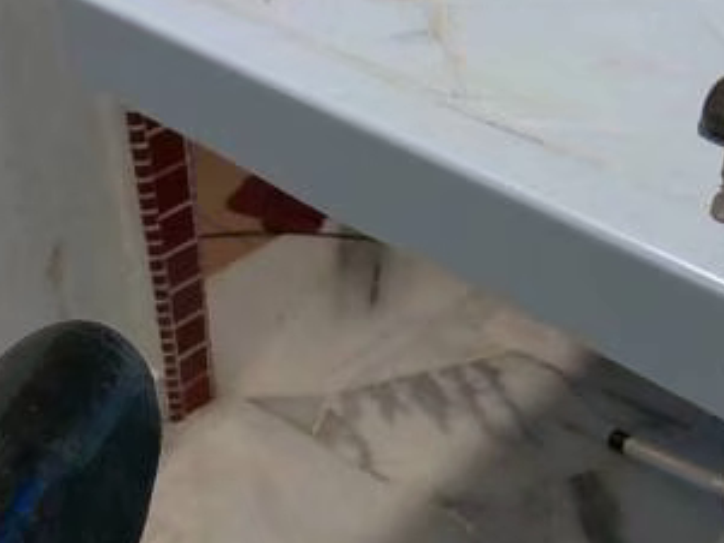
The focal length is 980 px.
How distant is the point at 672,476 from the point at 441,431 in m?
0.274

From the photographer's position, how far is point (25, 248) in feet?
3.048

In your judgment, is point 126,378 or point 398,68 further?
point 398,68

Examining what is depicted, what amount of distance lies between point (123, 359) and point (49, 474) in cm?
2.2

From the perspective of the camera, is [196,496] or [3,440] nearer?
[3,440]

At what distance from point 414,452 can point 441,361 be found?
16.4cm

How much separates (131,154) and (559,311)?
741 millimetres

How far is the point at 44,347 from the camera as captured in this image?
0.091 meters

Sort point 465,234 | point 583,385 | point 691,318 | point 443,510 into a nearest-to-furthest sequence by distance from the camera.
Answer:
point 691,318
point 465,234
point 443,510
point 583,385

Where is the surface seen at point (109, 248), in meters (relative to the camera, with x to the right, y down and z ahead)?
(-0.254, -0.022, 1.007)

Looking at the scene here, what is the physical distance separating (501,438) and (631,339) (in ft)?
2.960

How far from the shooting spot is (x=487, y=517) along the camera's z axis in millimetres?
1060

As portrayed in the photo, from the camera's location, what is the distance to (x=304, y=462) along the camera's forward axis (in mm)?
1122

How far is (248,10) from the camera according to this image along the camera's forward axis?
0.386 metres

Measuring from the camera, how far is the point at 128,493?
0.301 feet

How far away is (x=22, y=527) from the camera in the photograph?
67mm

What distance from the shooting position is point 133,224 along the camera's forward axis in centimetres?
101.0

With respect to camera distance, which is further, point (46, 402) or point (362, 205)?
point (362, 205)

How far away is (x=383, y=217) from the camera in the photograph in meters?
0.328

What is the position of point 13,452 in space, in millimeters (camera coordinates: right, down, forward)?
(-26, 14, 73)

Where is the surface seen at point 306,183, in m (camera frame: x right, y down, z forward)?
(-0.019, -0.030, 0.348)

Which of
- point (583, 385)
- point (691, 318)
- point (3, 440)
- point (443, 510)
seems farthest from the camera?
point (583, 385)

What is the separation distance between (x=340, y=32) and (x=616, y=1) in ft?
0.391
